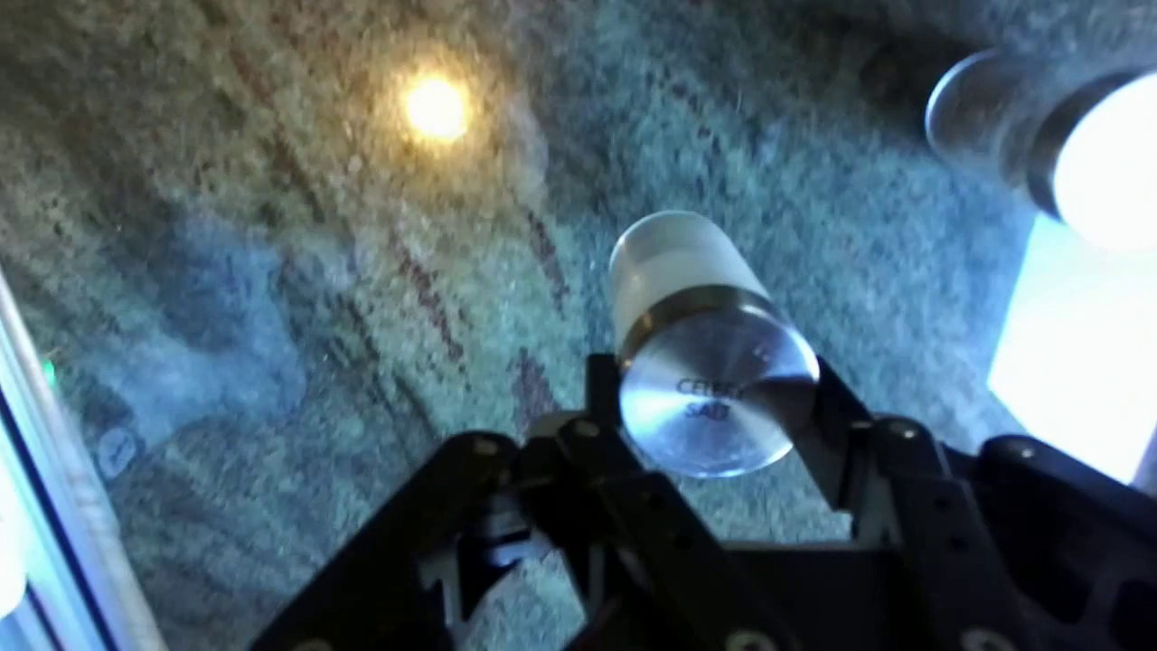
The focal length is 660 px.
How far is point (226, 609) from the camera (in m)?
0.409
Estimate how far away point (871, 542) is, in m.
0.108
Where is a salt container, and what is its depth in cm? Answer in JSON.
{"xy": [692, 257], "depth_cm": 17.3}
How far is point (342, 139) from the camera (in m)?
0.274
